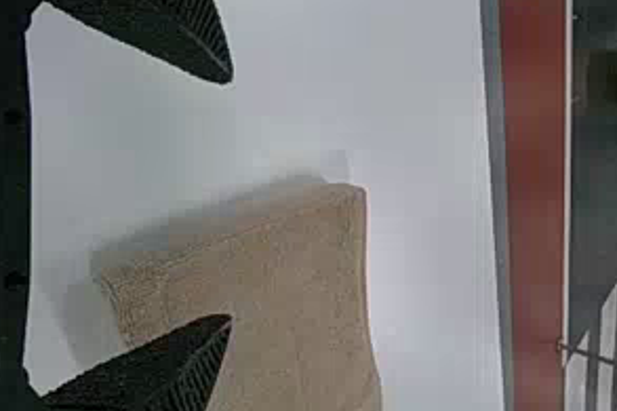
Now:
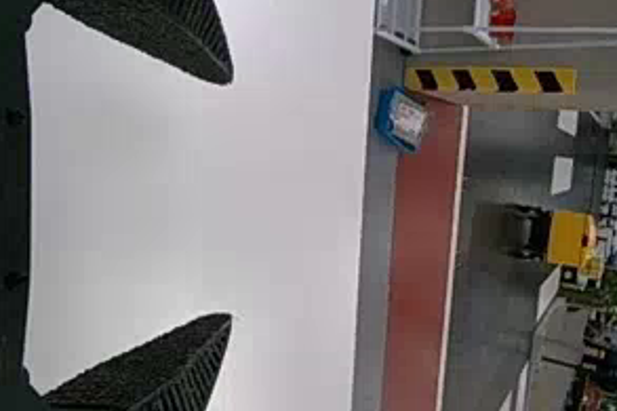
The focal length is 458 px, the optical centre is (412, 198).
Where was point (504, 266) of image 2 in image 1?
out of view
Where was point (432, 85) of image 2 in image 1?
out of view
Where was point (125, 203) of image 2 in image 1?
out of view
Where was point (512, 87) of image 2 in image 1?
out of view
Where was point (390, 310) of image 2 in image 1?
[509, 164]
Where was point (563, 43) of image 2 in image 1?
out of view
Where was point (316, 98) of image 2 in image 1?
out of view
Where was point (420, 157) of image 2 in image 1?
out of view
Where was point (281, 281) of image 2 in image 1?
[410, 6]
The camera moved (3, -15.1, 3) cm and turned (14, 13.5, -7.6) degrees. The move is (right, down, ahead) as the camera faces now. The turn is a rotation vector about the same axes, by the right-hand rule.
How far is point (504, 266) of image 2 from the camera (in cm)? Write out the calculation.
In image 1: out of view, so can't triangulate
Estimated depth ≈ 456.8 cm
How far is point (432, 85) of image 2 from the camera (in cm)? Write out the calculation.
In image 1: out of view, so can't triangulate
Estimated depth ≈ 219.3 cm
